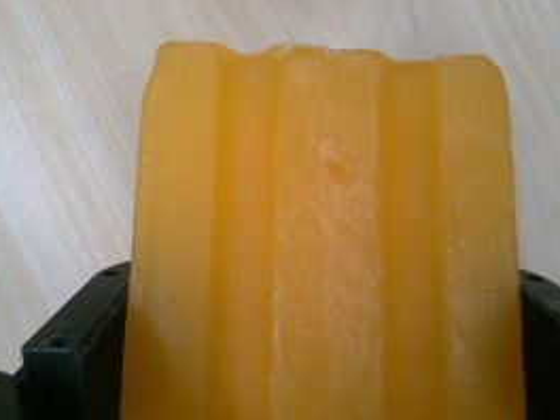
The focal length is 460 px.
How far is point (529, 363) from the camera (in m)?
0.079
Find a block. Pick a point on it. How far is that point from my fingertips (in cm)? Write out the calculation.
Where the fingertips would meet: at (305, 279), depth ≈ 11.2 cm
Block: at (329, 306), depth ≈ 7.4 cm
Forward = object depth - fingertip depth = 7.4 - 11.2 = -3.8 cm
Right of the fingertips ≈ 0.1 cm
Down from the fingertips ≈ 0.2 cm
Total distance = √(forward² + right² + down²) = √((-3.8)² + 0.1² + 0.2²) = 3.8 cm
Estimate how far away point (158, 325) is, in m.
0.075
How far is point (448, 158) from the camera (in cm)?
7.7
